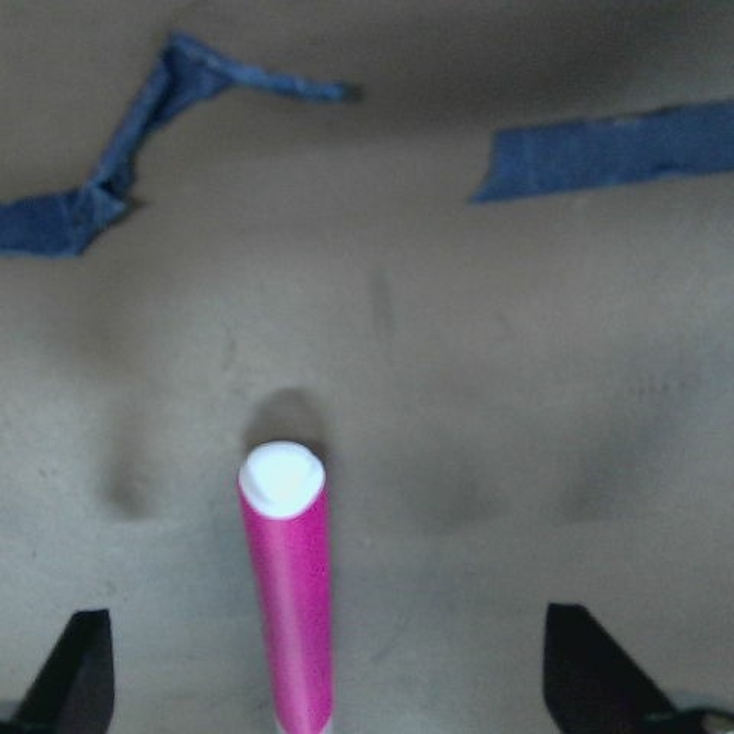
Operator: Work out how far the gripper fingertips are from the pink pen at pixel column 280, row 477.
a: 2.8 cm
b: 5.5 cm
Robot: b: 5.5 cm
